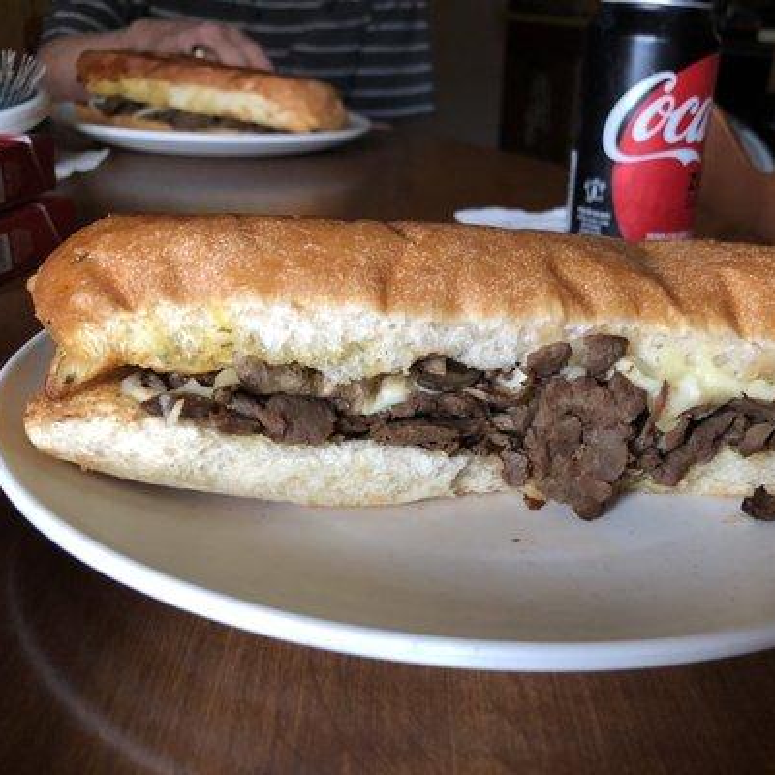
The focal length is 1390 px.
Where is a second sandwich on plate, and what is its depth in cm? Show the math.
Pixel: (200, 95)
Edges: (80, 80), (345, 111)
Size in pixels = √((345 − 80)² + (111 − 80)²) = 267 px
Physical size ≈ 25.2 cm
Depth = focal length × physical size ÷ size in pixels = 1390 × 25.2 ÷ 267 = 131.2 cm
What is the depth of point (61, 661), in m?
0.561
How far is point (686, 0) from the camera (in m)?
0.810
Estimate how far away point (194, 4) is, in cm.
171.6
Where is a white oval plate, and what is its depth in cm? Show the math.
Pixel: (214, 138)
Edges: (55, 115), (369, 130)
Size in pixels = √((369 − 55)² + (130 − 115)²) = 314 px
Physical size ≈ 27.7 cm
Depth = focal length × physical size ÷ size in pixels = 1390 × 27.7 ÷ 314 = 122.6 cm
